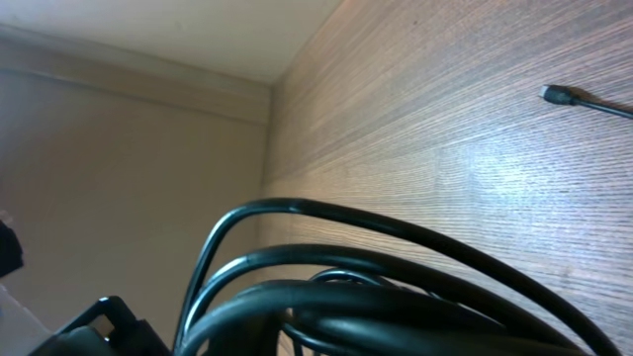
<question>Say the depth of the spot at pixel x=561, y=229. Tell me briefly.</question>
<answer>The spot at pixel x=561, y=229 is at a depth of 188mm.</answer>
<question>Looking at this photo, what's the depth of the spot at pixel x=319, y=183? Use a full sentence.</question>
<answer>In camera coordinates, the spot at pixel x=319, y=183 has a depth of 515mm.</answer>
<question>What's the z-distance of the spot at pixel x=306, y=72 from the camera? Use a full sentence.</question>
<answer>From the lens, the spot at pixel x=306, y=72 is about 641mm away.</answer>
<question>Depth check: which is nearer the camera, the spot at pixel x=135, y=299 or the spot at pixel x=621, y=80? Use a full sentence.</question>
<answer>Comparing the spot at pixel x=135, y=299 with the spot at pixel x=621, y=80, the nearer to the camera is the spot at pixel x=621, y=80.</answer>
<question>Estimate depth: the spot at pixel x=23, y=144. Use a full sentence.</question>
<answer>The camera is separated from the spot at pixel x=23, y=144 by 670mm.</answer>
<question>Need depth of the spot at pixel x=183, y=186 from the camera. Use a full sentence.</question>
<answer>The spot at pixel x=183, y=186 appears at a camera distance of 773mm.</answer>
<question>Distance between the spot at pixel x=23, y=144 and the spot at pixel x=319, y=183 please
Use a full sentence.</question>
<answer>Taking depth into account, the spot at pixel x=23, y=144 and the spot at pixel x=319, y=183 are 647mm apart.</answer>
